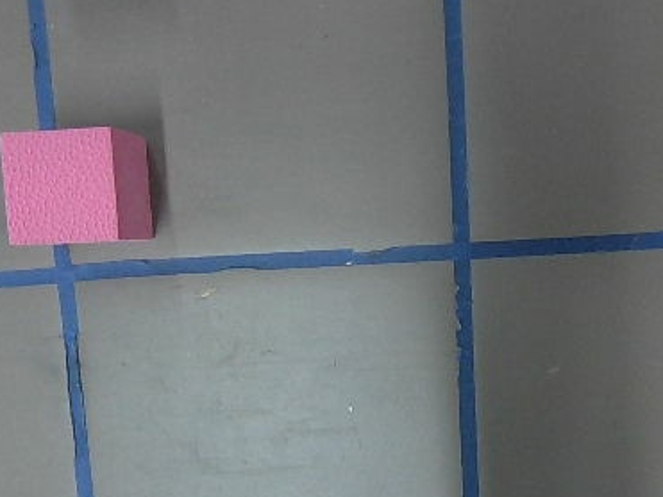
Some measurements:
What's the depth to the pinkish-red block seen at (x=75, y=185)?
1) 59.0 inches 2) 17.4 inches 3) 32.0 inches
2)
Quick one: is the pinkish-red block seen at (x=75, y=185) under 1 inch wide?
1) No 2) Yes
1)
